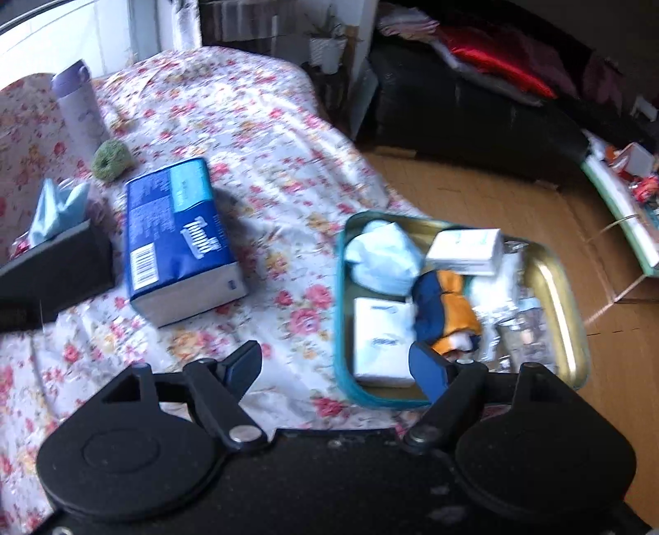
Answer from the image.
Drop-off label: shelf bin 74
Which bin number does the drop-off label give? Bin 74
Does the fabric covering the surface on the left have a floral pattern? Yes, it is printed with flowers.
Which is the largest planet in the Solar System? Jupiter
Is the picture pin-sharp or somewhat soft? Somewhat soft
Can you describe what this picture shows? A black gripper faces a flower-patterned cloth holding a blue and white package, a lavender bottle and a tray of small items, with a dark sofa in the background.
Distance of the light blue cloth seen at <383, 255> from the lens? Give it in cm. 29.3 cm
